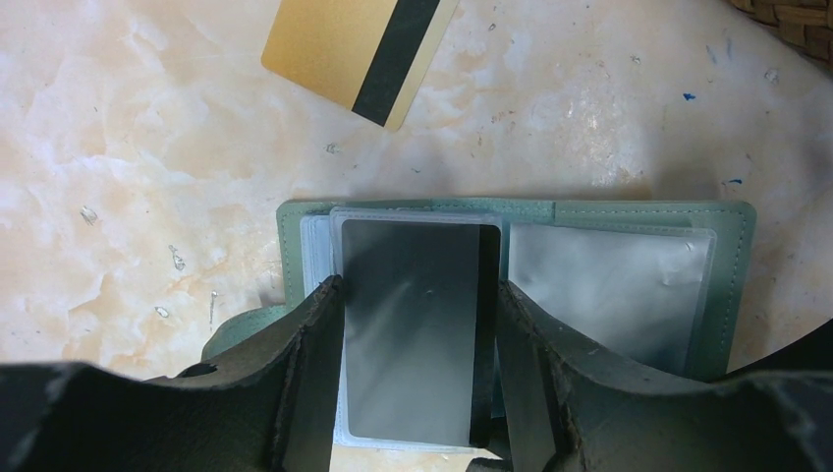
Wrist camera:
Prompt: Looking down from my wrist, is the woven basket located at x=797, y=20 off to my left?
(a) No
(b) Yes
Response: a

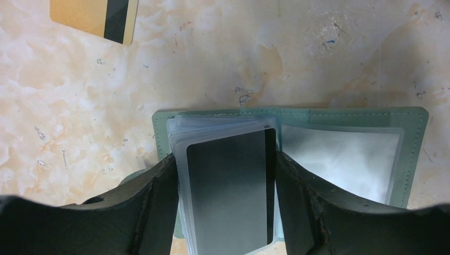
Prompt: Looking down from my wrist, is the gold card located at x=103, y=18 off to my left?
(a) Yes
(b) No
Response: a

